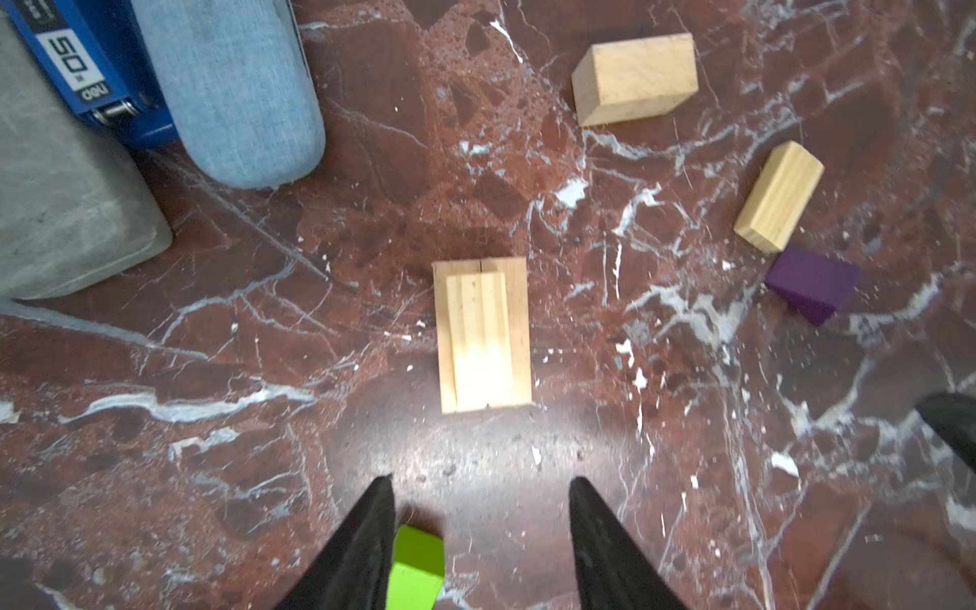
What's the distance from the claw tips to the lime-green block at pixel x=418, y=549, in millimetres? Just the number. 139
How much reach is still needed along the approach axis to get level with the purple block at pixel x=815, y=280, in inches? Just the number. 5.6
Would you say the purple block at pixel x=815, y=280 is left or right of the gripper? right
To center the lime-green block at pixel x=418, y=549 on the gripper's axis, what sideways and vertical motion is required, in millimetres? left 38 and down 121
